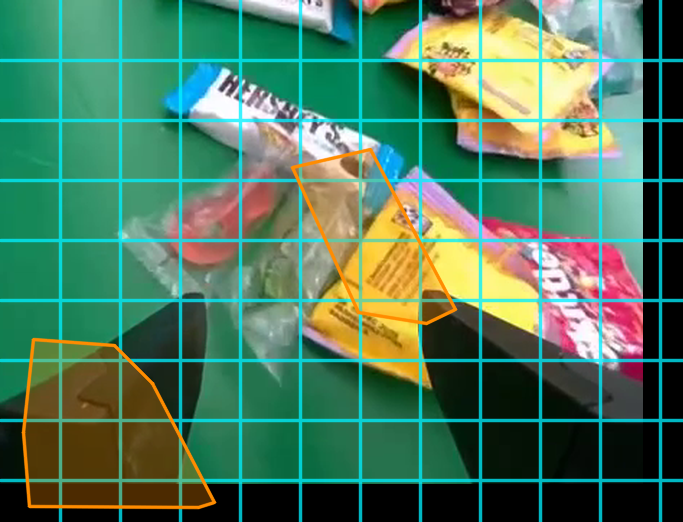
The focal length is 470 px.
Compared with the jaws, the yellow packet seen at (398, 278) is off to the right.
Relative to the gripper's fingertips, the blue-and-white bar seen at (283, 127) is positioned 0.4 centimetres to the left, 3.3 centimetres up and 8.8 centimetres forward.
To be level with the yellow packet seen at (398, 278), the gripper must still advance 4.2 centimetres.
